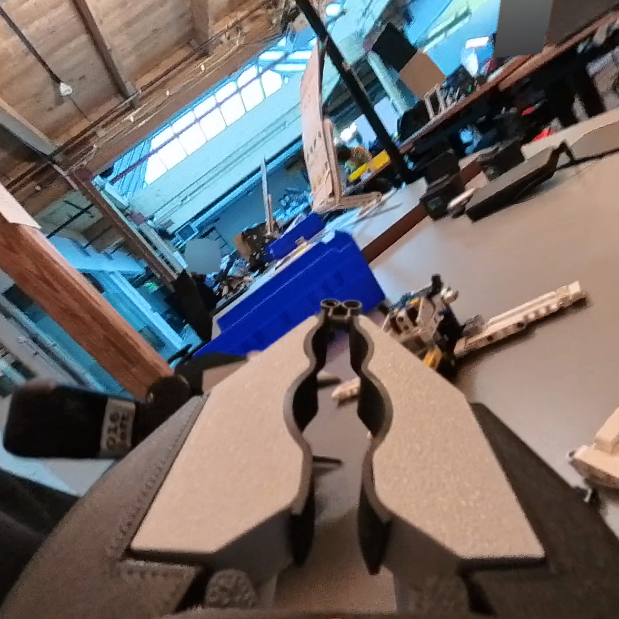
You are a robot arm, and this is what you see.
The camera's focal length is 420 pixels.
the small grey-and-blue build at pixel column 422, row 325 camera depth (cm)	31.0
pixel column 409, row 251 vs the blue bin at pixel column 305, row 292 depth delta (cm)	15.0
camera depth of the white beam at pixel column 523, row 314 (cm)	31.1
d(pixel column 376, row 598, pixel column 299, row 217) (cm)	204.5
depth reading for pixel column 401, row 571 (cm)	6.9
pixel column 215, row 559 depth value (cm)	6.1
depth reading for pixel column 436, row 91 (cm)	280.8
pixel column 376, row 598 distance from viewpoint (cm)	19.5
